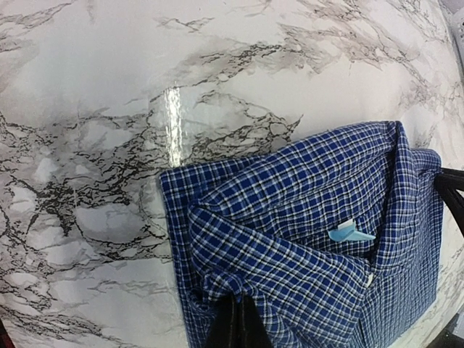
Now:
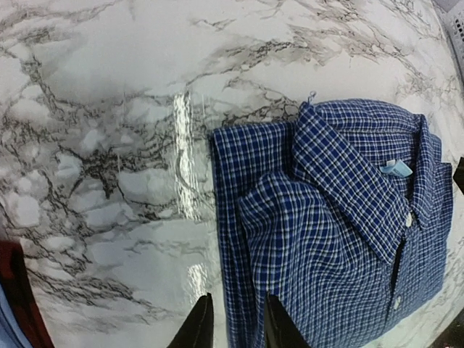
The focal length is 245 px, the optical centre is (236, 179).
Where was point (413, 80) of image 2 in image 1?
[418, 89]
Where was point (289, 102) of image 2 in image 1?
[276, 119]
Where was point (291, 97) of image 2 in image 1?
[279, 113]
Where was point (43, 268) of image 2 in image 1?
[9, 302]
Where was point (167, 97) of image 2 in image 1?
[127, 118]
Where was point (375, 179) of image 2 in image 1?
moved
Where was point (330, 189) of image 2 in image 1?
moved
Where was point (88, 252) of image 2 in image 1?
[51, 290]
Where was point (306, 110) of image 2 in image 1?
moved
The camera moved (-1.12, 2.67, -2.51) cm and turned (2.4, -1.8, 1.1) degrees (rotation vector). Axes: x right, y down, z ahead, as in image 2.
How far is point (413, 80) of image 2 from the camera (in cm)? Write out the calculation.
In image 1: (418, 89)
Lens distortion: too large to triangulate
Estimated depth: about 24.4 cm
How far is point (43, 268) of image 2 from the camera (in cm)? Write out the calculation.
In image 1: (9, 302)
Lens distortion: too large to triangulate
Estimated depth: about 12.4 cm
